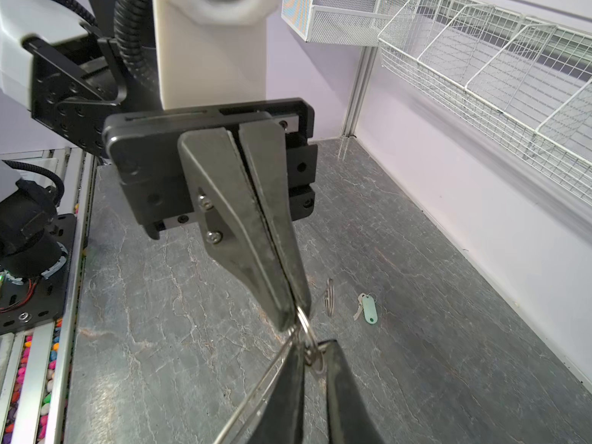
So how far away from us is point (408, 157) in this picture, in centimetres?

That's 68.3 centimetres.

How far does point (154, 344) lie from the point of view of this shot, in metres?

Somewhere near 0.382 metres.

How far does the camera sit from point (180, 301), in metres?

Around 0.427 metres.

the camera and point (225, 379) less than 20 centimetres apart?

no

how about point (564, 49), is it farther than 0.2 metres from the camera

yes

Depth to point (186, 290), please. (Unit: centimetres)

That's 44.0 centimetres.

